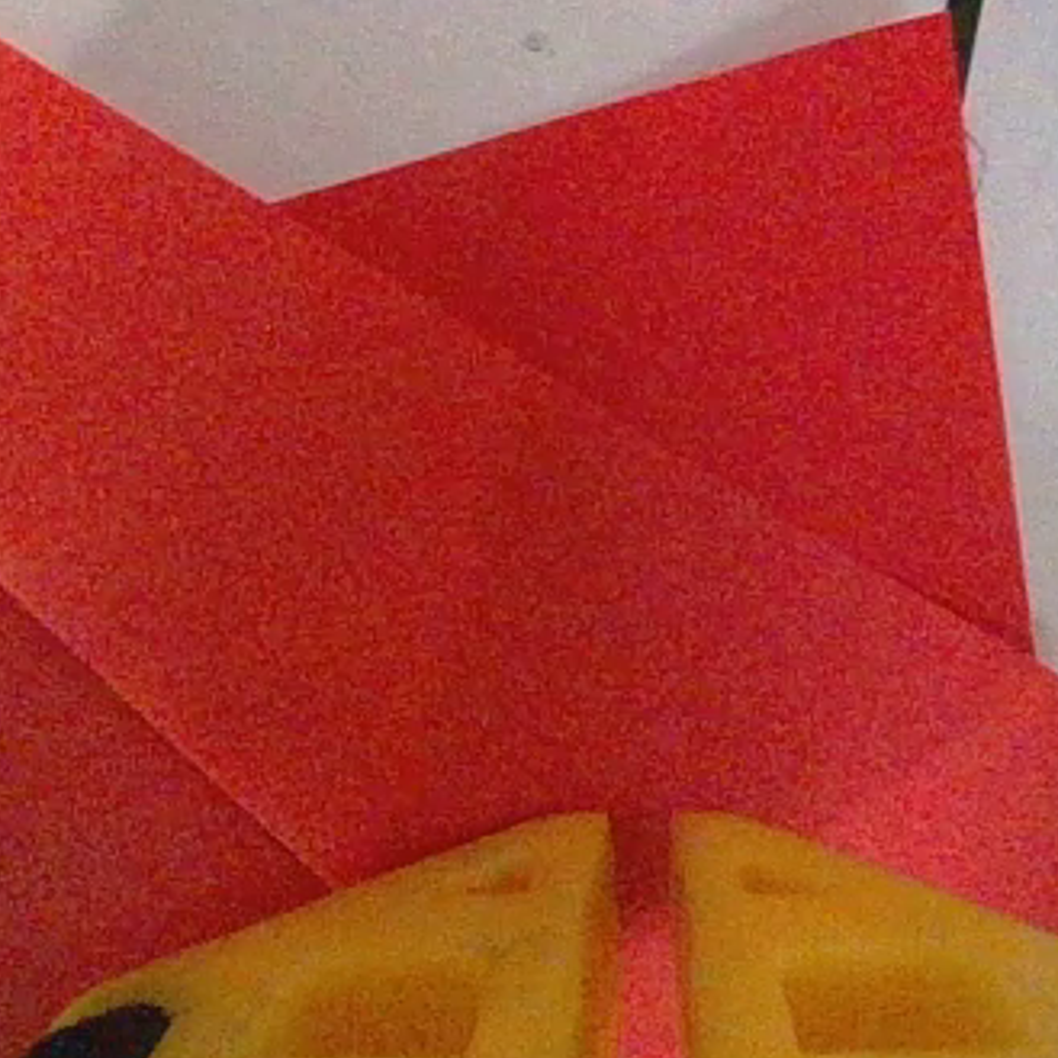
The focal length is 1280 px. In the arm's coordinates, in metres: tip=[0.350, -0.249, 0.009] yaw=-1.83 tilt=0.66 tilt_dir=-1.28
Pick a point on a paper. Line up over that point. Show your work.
Paper: pixel (541, 471)
Where the gripper would land: (630, 869)
Gap right in the image ≈ -0.009 m
Gap up in the image ≈ 0.032 m
Image right, in the arm's axes = (cos(yaw), sin(yaw)) = (cos(-1.83), sin(-1.83)) = (-0.256, -0.967)
Image up, in the arm's axes = (-sin(yaw), cos(yaw)) = (0.967, -0.256)
Move = gap right × image right + gap up × image up = -0.009 × (-0.256, -0.967) + 0.032 × (0.967, -0.256) = (0.033, 0.001) m
Target = tip + move = (0.350, -0.249) + (0.033, 0.001) = (0.383, -0.248) m
Distance to move = √(0.033² + 0.001²) = 0.033 m
Lined up before moving (within 0.02 m)? 0.033 ≥ 0.02, so no
